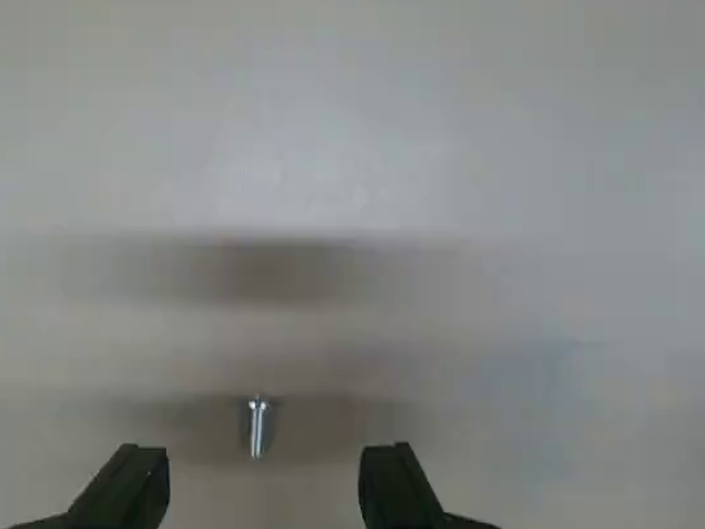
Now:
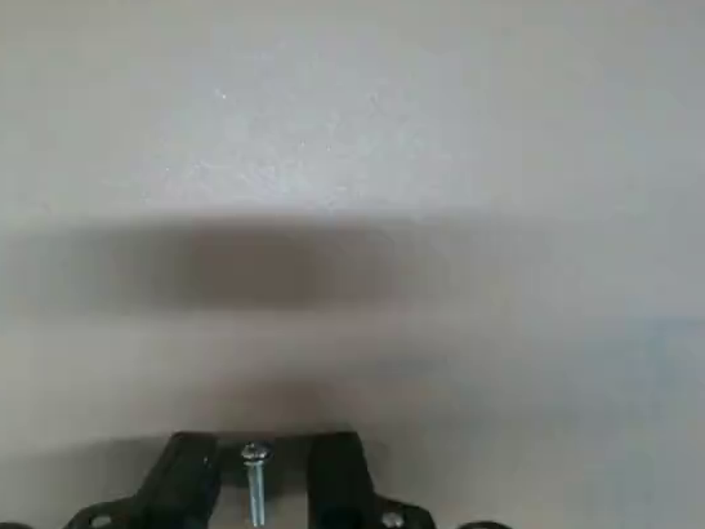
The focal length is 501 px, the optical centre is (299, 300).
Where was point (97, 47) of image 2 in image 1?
[188, 114]
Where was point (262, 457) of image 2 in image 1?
[263, 408]
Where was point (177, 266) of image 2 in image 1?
[222, 266]
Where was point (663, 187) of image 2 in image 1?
[560, 252]
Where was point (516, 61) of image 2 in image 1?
[467, 156]
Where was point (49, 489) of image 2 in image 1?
[111, 411]
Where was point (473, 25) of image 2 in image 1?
[440, 129]
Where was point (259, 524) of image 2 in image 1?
[257, 457]
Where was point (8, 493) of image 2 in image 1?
[82, 410]
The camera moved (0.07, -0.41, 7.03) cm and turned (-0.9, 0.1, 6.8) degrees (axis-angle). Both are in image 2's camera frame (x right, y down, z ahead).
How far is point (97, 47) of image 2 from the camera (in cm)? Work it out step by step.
Match in image 1: (188, 114)
Lens distortion: small
Without the rotation = (188, 114) rotated by (0.9, -0.1, -6.8) degrees = (165, 120)
Shift in y = 120 − 47 = 73 px
Pixels from centre = 120 − 300 = -180 px
Depth = (focal length × move down − pixels from centre × move ahead) / shift = (501 × (-0.41) − (-180) × 7.03) / 73 = (-205.41 − (-1265.4)) / 73 = 1059.99 / 73 = 14.5 cm
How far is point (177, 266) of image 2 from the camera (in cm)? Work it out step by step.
Match in image 1: (222, 266)
Lens distortion: small
Without the rotation = (222, 266) rotated by (0.9, -0.1, -6.8) degrees = (217, 268)
Shift in x = 217 − 177 = 40 px
Pixels from centre = 217 − 299 = -82 px
Depth = (focal length × move right − pixels from centre × move ahead) / shift = (501 × 0.07 − (-82) × 7.03) / 40 = (35.07 − (-576.46)) / 40 = 611.53 / 40 = 15.3 cm
